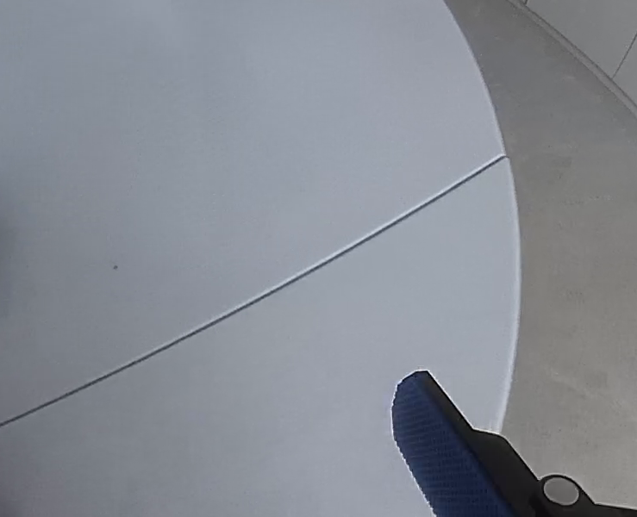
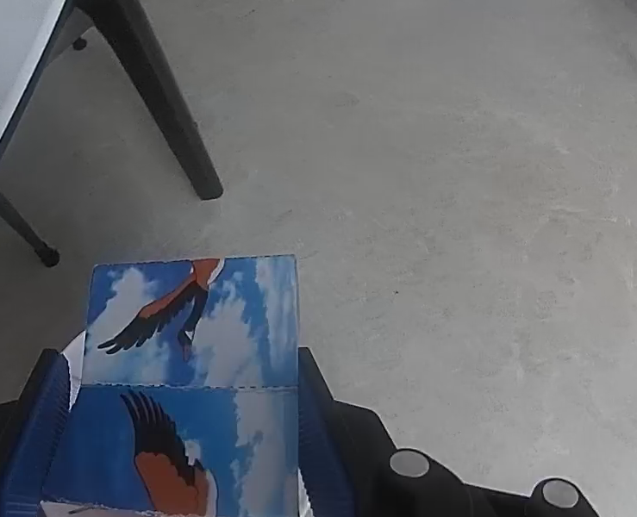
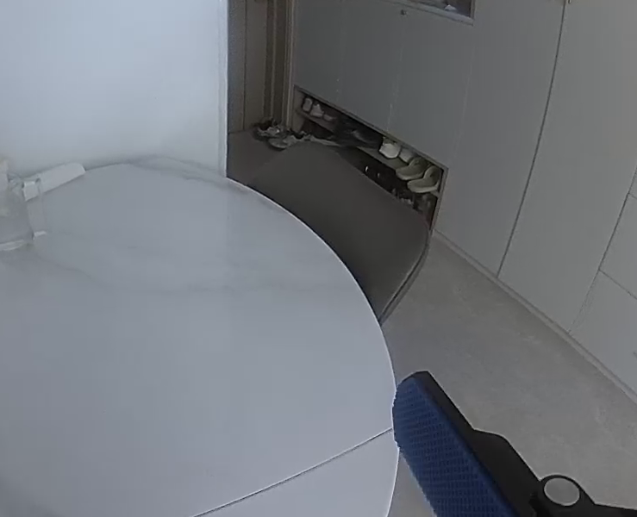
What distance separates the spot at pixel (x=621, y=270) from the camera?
1.636 meters
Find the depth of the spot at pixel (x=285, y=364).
0.668 meters
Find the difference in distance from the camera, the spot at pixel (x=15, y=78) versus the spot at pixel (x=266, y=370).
0.195 meters
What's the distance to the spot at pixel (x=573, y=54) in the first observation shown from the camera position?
1.572 meters
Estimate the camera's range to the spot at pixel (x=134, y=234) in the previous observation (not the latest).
1.019 meters
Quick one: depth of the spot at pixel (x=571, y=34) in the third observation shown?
1.544 meters
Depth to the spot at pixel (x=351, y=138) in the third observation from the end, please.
0.289 meters
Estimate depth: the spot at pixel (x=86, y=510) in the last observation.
0.452 meters
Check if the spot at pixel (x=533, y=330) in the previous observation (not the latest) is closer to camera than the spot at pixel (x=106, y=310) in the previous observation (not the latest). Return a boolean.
false
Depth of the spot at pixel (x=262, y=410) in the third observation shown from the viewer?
0.600 meters
